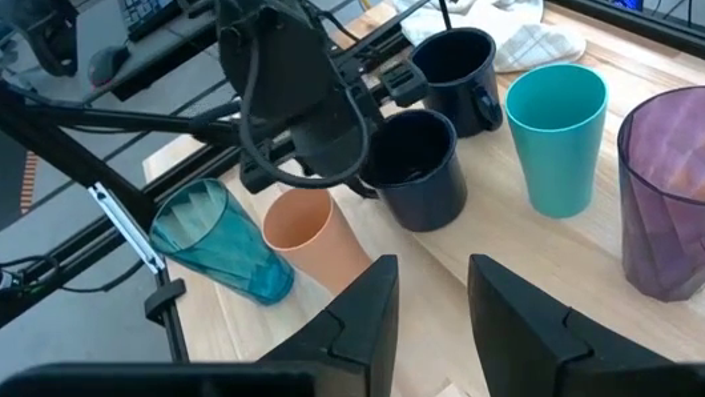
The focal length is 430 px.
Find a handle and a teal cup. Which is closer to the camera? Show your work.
Handle: at (488, 109), depth ≈ 46.8 cm
Teal cup: at (556, 96), depth ≈ 37.4 cm
Comparison: 37.4 < 46.8
Closer: teal cup
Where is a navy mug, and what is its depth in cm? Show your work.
Position in the image: (452, 56)
Opposite edges: (447, 29), (473, 134)
Apparent span = √((473 − 447)² + (134 − 29)²) = 108 px
Actual span ≈ 12.4 cm
Depth = focal length × actual span ÷ apparent span = 430 × 12.4 ÷ 108 = 49.4 cm
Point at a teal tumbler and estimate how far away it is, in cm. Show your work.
Position in the image: (205, 232)
Opposite edges: (164, 204), (291, 268)
Apparent span = √((291 − 164)² + (268 − 204)²) = 142 px
Actual span ≈ 15.9 cm
Depth = focal length × actual span ÷ apparent span = 430 × 15.9 ÷ 142 = 48.1 cm
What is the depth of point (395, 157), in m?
0.48
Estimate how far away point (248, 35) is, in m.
0.25
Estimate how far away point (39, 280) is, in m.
0.69
